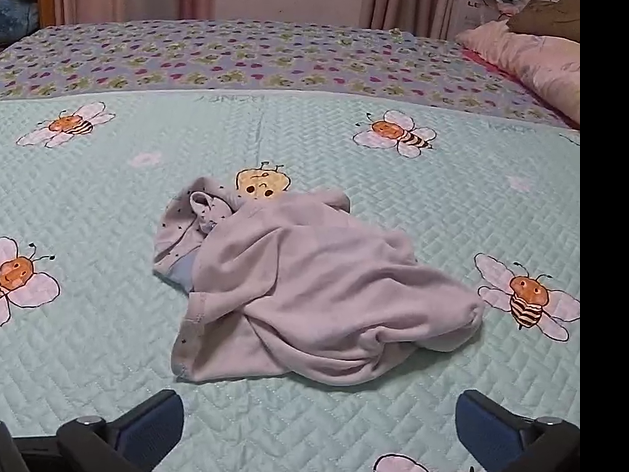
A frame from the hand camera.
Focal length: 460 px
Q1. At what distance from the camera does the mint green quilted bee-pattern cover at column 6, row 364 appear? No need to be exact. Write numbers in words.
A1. three hundred forty-six millimetres

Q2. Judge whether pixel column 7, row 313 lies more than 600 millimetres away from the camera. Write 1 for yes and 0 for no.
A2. 0

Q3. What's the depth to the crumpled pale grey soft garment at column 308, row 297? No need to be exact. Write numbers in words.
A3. three hundred ninety millimetres

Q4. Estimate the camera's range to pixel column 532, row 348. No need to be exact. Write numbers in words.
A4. four hundred four millimetres

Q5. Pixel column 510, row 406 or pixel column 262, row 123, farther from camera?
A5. pixel column 262, row 123

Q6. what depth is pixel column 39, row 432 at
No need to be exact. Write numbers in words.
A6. three hundred one millimetres

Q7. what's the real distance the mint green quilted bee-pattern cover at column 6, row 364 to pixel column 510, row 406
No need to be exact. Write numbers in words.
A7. four hundred fifty-two millimetres

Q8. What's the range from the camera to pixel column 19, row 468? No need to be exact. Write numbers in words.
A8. sixty-seven millimetres

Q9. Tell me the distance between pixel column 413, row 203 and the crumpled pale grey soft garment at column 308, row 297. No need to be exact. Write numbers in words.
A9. two hundred seventy-five millimetres

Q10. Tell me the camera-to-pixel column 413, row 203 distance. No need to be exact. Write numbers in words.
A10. six hundred one millimetres

